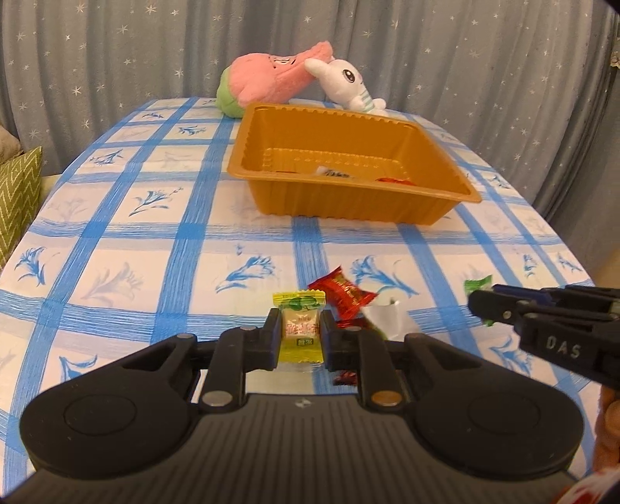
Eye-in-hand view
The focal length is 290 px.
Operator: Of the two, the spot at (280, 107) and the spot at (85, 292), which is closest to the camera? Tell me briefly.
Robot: It's the spot at (85, 292).
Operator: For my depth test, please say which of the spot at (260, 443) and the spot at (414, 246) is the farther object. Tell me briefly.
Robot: The spot at (414, 246) is farther.
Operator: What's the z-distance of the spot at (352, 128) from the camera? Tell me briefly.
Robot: The camera is 0.408 m from the spot at (352, 128).
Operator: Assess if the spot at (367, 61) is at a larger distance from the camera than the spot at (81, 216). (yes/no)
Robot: yes
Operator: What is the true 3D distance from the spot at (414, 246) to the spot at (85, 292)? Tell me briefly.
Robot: approx 0.327 m
